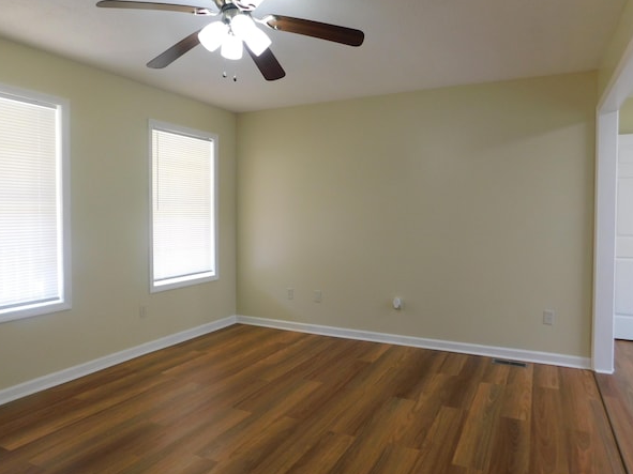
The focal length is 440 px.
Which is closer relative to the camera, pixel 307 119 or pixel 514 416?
pixel 514 416

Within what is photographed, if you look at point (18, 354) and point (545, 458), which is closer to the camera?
point (545, 458)

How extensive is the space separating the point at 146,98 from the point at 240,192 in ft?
5.21

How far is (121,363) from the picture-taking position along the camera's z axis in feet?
12.7

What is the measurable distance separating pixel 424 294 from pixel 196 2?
3.20 m

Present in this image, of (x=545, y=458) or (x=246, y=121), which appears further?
(x=246, y=121)

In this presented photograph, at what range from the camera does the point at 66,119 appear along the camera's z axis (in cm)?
339

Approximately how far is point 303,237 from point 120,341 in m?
2.11

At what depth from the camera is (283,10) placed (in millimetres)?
2553

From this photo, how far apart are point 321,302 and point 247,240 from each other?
3.90 ft

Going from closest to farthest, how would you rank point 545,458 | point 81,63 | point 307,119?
point 545,458, point 81,63, point 307,119

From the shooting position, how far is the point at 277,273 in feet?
16.8

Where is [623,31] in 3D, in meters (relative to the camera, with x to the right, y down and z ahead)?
(1.78, -1.19, 2.56)

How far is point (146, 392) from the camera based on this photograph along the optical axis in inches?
128

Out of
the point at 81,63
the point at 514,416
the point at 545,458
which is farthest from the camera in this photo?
the point at 81,63

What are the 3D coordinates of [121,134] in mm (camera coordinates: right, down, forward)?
(-1717, -906, 3844)

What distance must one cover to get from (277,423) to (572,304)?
2727 mm

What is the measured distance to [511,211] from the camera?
3987 millimetres

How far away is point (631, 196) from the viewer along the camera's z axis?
4593 mm

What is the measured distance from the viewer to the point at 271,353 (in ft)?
13.7

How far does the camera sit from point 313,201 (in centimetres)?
486

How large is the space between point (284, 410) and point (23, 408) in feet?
5.79

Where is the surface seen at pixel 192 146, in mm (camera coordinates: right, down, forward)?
(-1329, -974, 4677)
